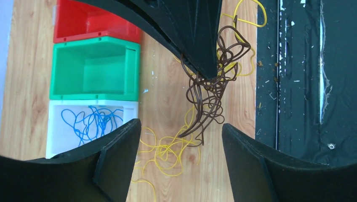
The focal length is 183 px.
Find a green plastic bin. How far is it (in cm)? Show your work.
Pixel: (67, 71)
Edges: (52, 67), (139, 69)
Size in the image = √((139 − 52)² + (69 − 67)²) = 87 px
Actual size ≈ 18.5 cm
Distance from the camera = focal length × actual size ÷ size in the image = 183 × 18.5 ÷ 87 = 38.9 cm
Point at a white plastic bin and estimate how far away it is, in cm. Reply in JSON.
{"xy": [92, 103], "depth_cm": 34.2}
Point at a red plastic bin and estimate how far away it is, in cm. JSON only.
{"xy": [84, 21], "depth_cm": 45.0}
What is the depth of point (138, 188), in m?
0.389
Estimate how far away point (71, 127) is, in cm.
40.8
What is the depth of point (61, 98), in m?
0.366
